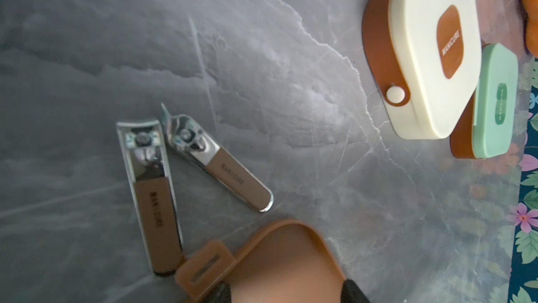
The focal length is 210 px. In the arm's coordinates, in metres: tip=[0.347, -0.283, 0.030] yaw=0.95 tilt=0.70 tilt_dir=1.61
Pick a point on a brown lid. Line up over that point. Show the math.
Brown lid: pixel (284, 276)
Where the gripper would land: (274, 276)
Error right in the image ~ 0.006 m
Error up in the image ~ -0.002 m
Image right, in the arm's axes = (cos(yaw), sin(yaw)) = (cos(0.95), sin(0.95)) = (0.582, 0.813)
Image up, in the arm's axes = (-sin(yaw), cos(yaw)) = (-0.813, 0.582)
Move = error right * image right + error up * image up = 0.006 * (0.582, 0.813) + (-0.002) * (-0.813, 0.582) = (0.005, 0.004) m
Target = tip + move = (0.347, -0.283) + (0.005, 0.004) = (0.352, -0.279) m
Length of the move = sqrt(0.005**2 + 0.004**2) = 0.006 m
Lined up already (within 0.02 m)? 0.006 < 0.02, so yes
